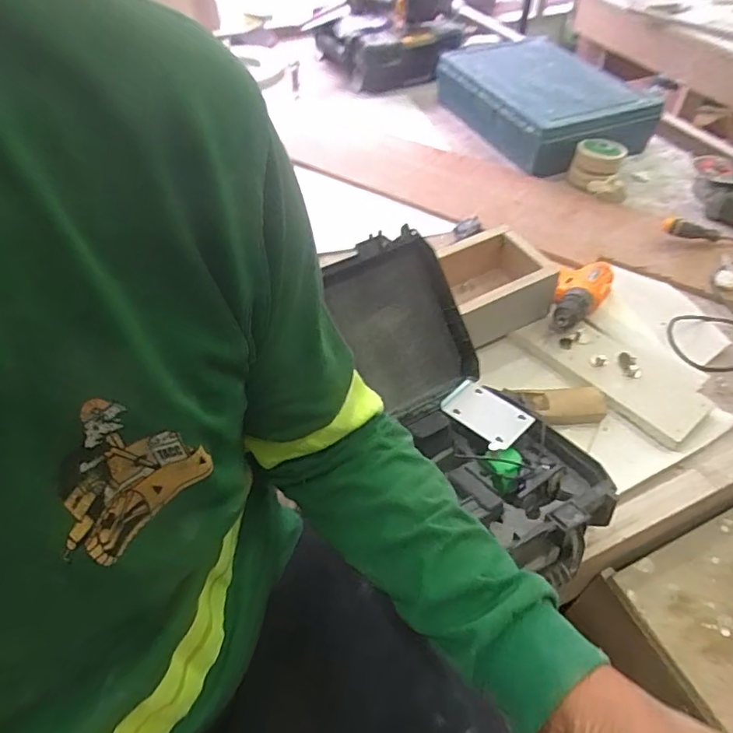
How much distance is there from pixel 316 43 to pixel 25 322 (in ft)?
5.574

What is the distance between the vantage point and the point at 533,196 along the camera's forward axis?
41.86 inches

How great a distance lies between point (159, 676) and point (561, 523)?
387mm

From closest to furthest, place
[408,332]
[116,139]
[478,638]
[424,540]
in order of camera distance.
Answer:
[116,139] < [478,638] < [424,540] < [408,332]

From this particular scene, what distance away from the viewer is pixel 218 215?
0.201 m

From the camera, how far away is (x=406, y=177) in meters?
1.149

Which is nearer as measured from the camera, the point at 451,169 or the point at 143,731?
the point at 143,731

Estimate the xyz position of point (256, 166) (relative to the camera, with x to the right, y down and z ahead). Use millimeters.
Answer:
(-43, -79, 209)

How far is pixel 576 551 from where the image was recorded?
1.737 ft

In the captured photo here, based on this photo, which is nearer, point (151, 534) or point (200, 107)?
point (200, 107)

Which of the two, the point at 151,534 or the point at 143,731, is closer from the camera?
the point at 151,534

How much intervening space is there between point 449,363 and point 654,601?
37.7cm

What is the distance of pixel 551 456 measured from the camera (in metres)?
0.624

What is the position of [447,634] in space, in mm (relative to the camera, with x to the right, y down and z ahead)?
(49, 162, 321)

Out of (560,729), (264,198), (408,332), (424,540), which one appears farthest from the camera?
(408,332)

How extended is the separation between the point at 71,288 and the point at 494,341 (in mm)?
719

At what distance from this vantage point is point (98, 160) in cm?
17.4

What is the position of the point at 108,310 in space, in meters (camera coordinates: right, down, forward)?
(-0.092, -0.020, 0.190)

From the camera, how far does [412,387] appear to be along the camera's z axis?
0.713m

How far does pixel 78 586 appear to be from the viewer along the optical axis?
0.219 meters

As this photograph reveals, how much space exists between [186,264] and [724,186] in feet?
3.722

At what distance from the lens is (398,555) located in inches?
13.84

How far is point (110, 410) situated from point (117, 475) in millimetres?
34
